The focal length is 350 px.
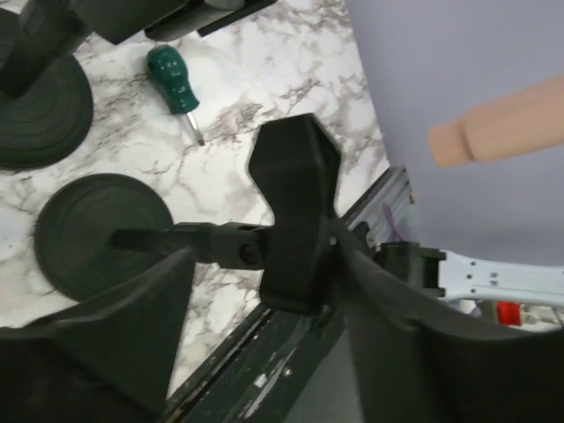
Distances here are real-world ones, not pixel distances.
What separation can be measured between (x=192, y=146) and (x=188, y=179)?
3.5 centimetres

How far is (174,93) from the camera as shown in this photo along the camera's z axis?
31.7 centimetres

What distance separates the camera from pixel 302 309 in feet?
0.427

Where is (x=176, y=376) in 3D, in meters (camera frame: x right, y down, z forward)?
(-0.104, 0.156, 0.331)

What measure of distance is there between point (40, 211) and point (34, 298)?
63 mm

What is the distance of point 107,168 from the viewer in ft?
0.954

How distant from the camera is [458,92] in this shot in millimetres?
602

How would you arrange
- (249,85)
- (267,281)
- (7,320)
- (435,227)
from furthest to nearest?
(435,227)
(249,85)
(7,320)
(267,281)

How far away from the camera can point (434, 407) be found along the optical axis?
6.5 centimetres

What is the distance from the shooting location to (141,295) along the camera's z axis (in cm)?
9.3

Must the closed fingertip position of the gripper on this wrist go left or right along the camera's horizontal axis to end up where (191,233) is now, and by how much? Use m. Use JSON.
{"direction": "left", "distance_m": 0.046}

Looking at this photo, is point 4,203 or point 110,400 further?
point 4,203

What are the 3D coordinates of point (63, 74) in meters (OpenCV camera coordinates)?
(-0.165, -0.106, 0.256)

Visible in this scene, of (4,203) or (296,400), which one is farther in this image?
(296,400)

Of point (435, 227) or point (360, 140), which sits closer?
point (360, 140)

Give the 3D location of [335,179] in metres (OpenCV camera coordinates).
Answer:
(0.019, -0.014, 0.132)

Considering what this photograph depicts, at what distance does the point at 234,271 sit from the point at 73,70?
0.241m

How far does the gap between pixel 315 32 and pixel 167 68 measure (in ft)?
1.003

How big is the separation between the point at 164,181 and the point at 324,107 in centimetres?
30.3

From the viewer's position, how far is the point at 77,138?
0.872 ft

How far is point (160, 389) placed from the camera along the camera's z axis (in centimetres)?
10.7

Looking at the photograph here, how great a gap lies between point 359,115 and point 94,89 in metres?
0.444

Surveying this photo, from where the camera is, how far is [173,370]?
11.9cm

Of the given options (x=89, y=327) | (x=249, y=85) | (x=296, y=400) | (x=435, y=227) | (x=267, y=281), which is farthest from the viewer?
(x=435, y=227)

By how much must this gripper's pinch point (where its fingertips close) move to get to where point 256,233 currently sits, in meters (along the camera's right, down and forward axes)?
(-0.007, -0.010, 0.014)

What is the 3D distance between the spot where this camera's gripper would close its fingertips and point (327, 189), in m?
0.041

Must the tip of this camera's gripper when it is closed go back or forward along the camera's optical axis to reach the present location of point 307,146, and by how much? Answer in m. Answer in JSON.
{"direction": "back", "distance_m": 0.025}
